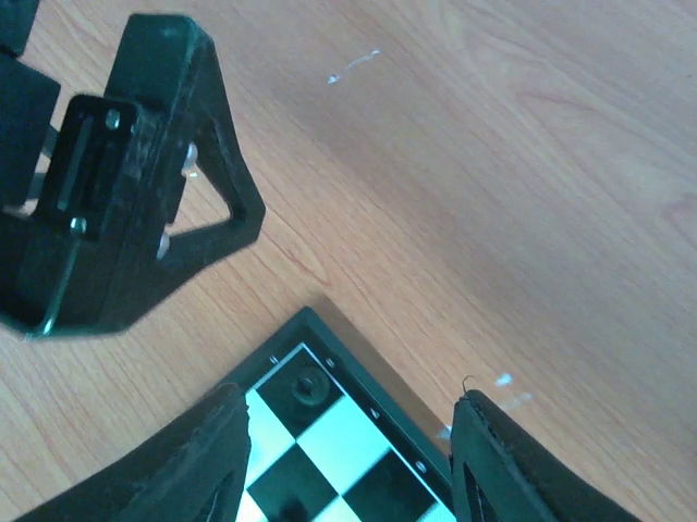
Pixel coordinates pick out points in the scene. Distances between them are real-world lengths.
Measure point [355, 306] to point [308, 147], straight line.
Around 102 millimetres.
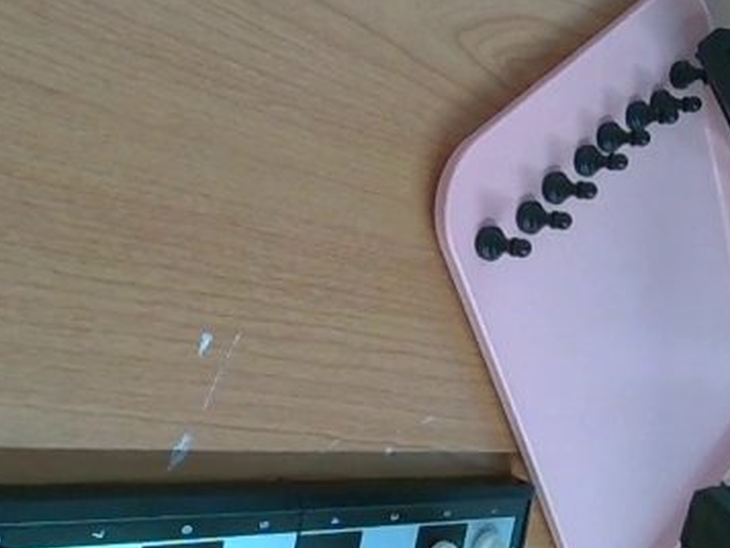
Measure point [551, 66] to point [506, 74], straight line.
Around 32 millimetres.
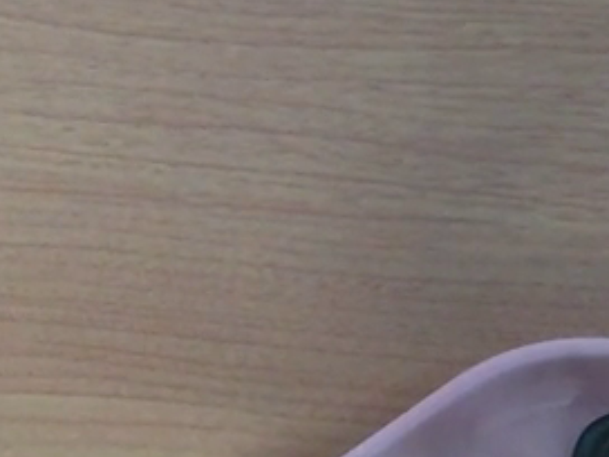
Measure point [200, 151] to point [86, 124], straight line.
Around 25 millimetres.
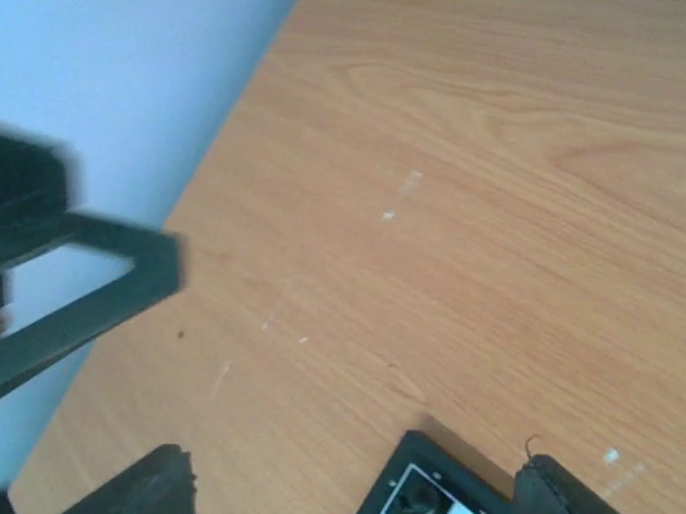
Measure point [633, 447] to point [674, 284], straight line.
Around 85 millimetres.
